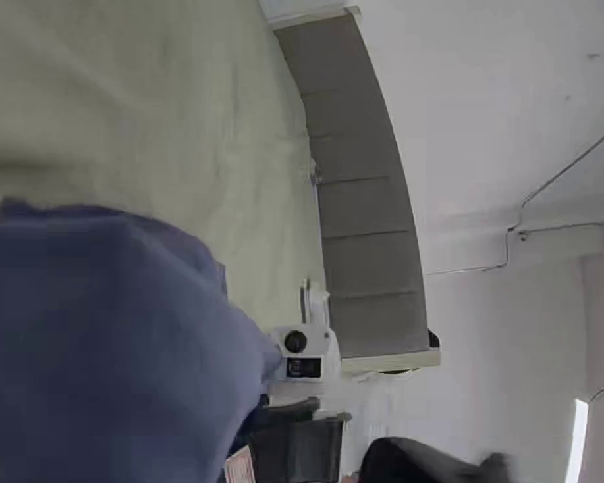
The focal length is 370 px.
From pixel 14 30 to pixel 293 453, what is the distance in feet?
0.667

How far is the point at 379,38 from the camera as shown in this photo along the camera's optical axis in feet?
4.820

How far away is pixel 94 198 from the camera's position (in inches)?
4.83

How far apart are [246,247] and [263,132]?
0.745ft

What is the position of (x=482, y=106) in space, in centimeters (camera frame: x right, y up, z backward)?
(114.3, 79.6, -209.0)

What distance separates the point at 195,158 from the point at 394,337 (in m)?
0.887

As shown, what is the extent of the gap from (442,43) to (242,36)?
55.62 inches

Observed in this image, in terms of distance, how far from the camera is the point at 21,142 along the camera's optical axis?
0.085 meters

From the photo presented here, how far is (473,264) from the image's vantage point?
445.6 centimetres

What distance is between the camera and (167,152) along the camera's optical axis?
19.1 centimetres

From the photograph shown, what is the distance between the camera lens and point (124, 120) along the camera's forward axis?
5.85 inches

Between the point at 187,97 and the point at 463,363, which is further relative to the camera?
the point at 463,363

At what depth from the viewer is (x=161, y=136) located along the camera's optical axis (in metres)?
0.185

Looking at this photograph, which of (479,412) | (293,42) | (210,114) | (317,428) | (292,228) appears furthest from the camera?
(479,412)

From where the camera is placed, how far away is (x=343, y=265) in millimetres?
1031

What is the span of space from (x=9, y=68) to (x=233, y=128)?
0.905ft

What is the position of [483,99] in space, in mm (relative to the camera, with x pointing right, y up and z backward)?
(1114, 811, -2012)

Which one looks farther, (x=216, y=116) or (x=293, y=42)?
(x=293, y=42)

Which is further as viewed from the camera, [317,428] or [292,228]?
[292,228]

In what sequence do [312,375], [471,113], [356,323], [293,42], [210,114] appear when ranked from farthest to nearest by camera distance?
1. [471,113]
2. [293,42]
3. [356,323]
4. [210,114]
5. [312,375]

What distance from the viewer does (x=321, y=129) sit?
1.108 meters

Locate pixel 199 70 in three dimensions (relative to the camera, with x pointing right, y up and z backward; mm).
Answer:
(-72, 135, -267)

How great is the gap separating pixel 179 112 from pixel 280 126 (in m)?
0.497
